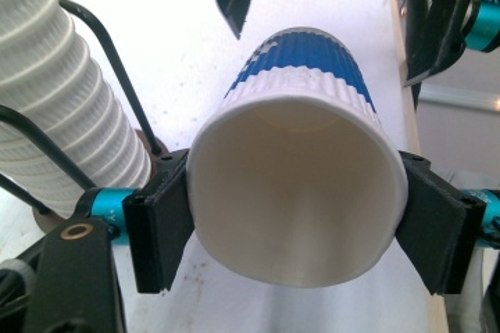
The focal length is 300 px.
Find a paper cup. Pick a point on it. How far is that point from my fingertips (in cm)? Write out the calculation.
Where the fingertips would meet: pixel (289, 182), depth ≈ 11.2 cm
Paper cup: pixel (282, 207), depth ≈ 11.7 cm
Forward = object depth - fingertip depth = 11.7 - 11.2 = 0.5 cm
Right of the fingertips ≈ -0.2 cm
Down from the fingertips ≈ 1.0 cm
Straight-line distance = sqrt(forward^2 + right^2 + down^2) = sqrt(0.5^2 + (-0.2)^2 + 1.0^2) = 1.1 cm
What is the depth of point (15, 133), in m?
0.141
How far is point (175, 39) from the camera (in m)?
0.369
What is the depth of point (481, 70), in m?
1.238
